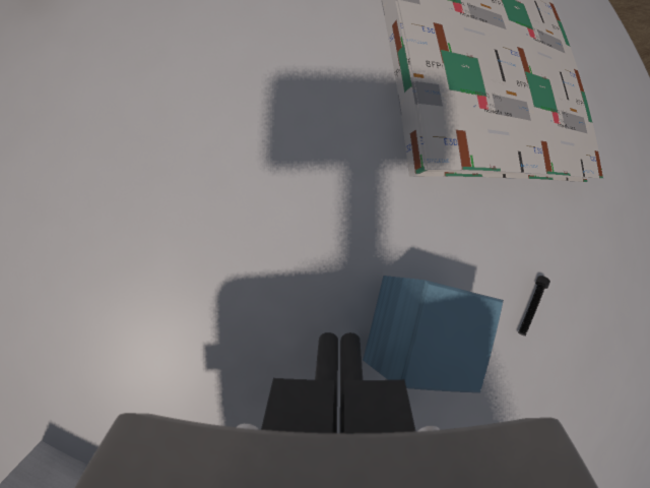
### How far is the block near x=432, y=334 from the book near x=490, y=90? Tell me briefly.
Roughly 12 centimeters in a straight line.

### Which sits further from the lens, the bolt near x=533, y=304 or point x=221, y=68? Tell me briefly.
The bolt near x=533, y=304 is more distant.

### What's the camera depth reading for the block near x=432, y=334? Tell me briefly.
Its depth is about 10 centimeters.

